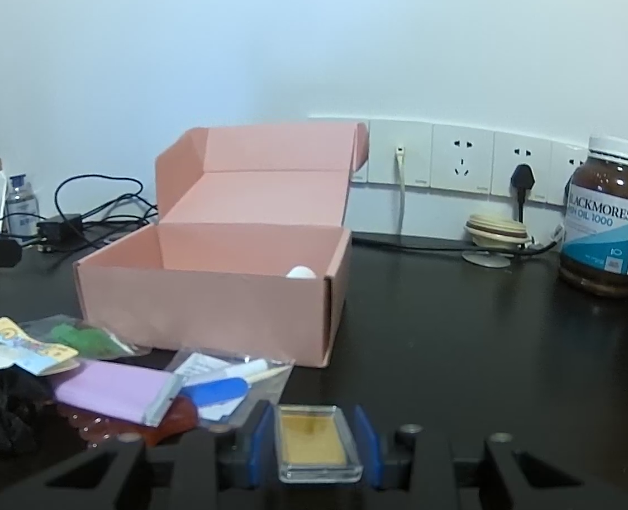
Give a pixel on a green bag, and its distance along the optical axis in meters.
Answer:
(84, 339), 0.209 meters

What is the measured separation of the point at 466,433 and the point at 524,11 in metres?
0.565

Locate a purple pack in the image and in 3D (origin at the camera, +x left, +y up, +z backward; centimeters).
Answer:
(112,388), at (9.7, -6.2, -17.5)

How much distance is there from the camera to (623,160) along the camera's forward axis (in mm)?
327

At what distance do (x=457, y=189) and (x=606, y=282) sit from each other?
0.246 m

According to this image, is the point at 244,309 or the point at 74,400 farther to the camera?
the point at 244,309

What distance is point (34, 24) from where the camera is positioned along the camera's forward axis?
0.600 meters

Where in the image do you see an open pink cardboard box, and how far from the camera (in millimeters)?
(208, 300), 235 millimeters

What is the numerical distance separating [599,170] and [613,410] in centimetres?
26.6

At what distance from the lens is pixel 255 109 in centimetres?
57.5

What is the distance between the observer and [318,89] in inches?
21.71

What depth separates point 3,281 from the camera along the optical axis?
38.8 centimetres

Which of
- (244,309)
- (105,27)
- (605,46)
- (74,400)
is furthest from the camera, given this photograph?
(105,27)

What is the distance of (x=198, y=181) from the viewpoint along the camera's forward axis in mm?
428

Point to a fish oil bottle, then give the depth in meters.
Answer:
[607, 217], 0.333 meters

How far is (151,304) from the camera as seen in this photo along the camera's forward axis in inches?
9.54

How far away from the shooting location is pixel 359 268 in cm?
42.3

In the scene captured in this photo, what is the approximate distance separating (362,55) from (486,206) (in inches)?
10.63

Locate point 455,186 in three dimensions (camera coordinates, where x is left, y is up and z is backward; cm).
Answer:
(-19.1, 9.7, -53.9)

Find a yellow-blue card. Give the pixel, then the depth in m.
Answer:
(23, 353), 0.170 m

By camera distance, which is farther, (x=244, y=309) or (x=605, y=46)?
(x=605, y=46)

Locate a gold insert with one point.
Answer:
(317, 444)

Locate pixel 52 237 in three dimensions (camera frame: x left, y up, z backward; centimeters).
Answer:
(39.9, 4.0, -54.6)
